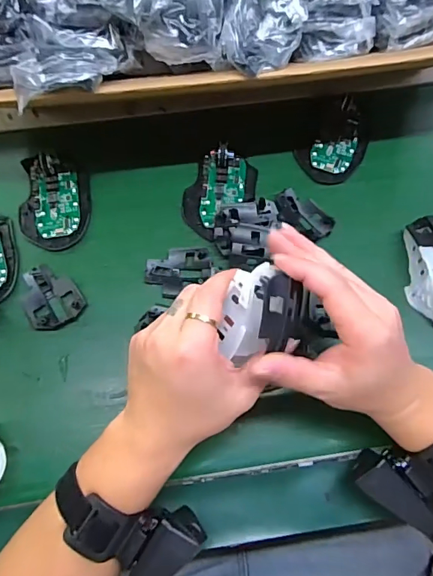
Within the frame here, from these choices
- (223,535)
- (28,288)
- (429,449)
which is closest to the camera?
(429,449)

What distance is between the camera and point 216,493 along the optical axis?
14.38 inches

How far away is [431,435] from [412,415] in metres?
0.019

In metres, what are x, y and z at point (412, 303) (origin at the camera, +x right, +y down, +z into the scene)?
(0.191, 0.016, 0.431)

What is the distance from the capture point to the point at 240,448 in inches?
15.43

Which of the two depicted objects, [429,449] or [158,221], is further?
[158,221]

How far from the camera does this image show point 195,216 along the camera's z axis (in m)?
0.467

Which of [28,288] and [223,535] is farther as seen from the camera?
[28,288]

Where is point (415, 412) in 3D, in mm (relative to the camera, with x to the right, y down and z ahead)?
(143, 90, 317)

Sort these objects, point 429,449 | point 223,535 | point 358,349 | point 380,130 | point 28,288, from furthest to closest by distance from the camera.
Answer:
point 380,130
point 28,288
point 223,535
point 429,449
point 358,349

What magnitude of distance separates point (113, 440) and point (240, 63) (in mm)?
310

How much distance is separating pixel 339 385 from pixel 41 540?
0.781 ft

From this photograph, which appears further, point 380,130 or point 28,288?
point 380,130

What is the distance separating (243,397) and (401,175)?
0.328m

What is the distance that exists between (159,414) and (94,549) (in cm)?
9.8

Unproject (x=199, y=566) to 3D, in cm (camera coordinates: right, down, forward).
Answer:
(-2.1, 33.8, 53.5)

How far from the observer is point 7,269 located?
0.445m

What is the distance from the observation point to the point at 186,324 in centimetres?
29.2

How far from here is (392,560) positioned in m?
0.500

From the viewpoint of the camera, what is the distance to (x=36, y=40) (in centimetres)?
38.5

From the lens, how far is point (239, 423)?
399 mm

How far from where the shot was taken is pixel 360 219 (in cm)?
46.6

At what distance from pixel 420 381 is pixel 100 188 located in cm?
36.3
